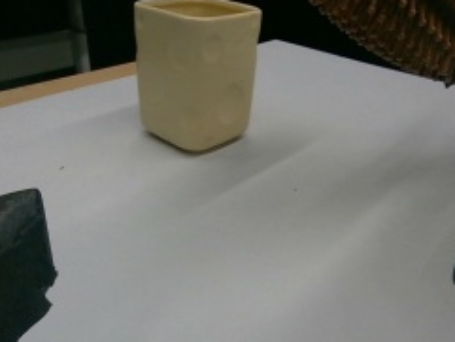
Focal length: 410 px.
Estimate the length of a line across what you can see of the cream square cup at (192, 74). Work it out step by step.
Real size ≈ 9.8 cm
Endpoints: (136, 74), (253, 74)
Apparent size = 253 - 136 = 117 px
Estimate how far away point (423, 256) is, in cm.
26.7
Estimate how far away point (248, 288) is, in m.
0.234
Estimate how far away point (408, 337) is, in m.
0.213
